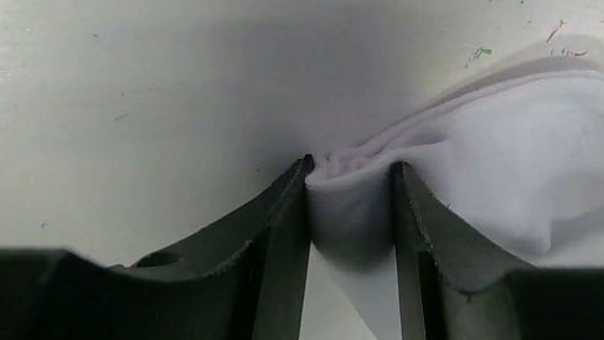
the soft white sock @ [530, 153] forward distance from tips along the approach axis (centimetres)	3
required lateral move for the soft white sock @ [530, 153]	right
